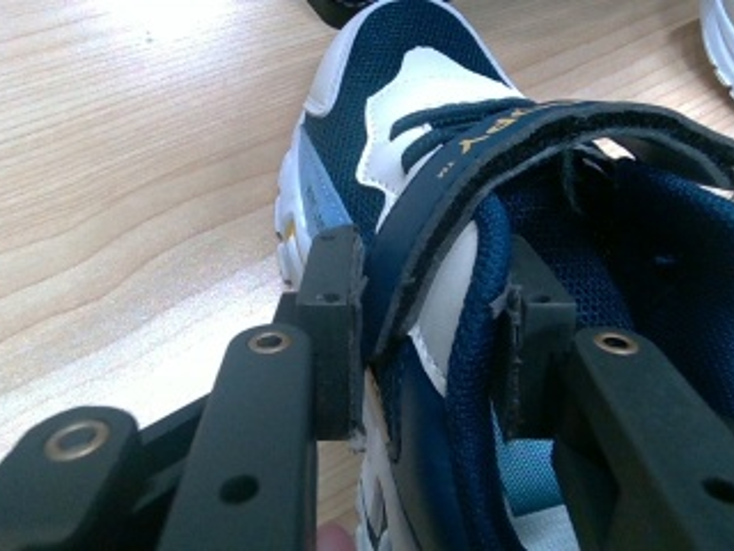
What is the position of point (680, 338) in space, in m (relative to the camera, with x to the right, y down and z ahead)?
(0.059, 0.012, 0.091)

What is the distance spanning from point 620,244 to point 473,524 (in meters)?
0.063

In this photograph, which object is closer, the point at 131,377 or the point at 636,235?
the point at 636,235

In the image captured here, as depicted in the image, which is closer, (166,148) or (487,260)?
(487,260)

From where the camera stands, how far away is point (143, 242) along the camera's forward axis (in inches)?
6.65

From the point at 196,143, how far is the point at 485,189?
5.61 inches

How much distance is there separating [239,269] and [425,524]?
0.115m

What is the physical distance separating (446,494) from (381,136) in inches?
3.39

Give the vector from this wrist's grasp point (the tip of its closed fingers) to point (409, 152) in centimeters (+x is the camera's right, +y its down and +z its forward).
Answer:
(0.1, -2.3, 0.2)

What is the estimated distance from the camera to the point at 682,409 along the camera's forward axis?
5.9 centimetres

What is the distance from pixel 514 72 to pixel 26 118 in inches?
7.89

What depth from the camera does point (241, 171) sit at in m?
0.186

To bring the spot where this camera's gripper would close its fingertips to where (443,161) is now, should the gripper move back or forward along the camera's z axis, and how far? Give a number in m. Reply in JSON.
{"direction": "back", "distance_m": 0.023}

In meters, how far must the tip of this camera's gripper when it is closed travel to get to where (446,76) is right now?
0.066

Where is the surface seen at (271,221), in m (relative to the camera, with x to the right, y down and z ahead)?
(-0.034, -0.019, 0.179)

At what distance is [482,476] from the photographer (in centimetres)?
6.9

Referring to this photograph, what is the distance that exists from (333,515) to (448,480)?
0.085 m

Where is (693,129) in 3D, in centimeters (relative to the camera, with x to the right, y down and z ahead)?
(5.4, -2.4, 8.0)

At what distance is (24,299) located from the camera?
0.156 m

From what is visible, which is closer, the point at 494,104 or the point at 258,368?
the point at 258,368

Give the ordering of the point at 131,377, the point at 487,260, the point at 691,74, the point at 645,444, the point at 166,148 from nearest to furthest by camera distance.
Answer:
the point at 645,444
the point at 487,260
the point at 131,377
the point at 166,148
the point at 691,74

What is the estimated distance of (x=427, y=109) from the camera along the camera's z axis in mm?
125

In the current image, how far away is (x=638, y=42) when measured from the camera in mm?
251

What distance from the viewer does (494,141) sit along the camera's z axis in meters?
0.078

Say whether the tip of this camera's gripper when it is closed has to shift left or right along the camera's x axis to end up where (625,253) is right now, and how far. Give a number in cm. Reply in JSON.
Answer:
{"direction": "right", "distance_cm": 4.4}

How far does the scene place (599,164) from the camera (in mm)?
97

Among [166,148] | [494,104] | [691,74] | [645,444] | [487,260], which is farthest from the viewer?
[691,74]
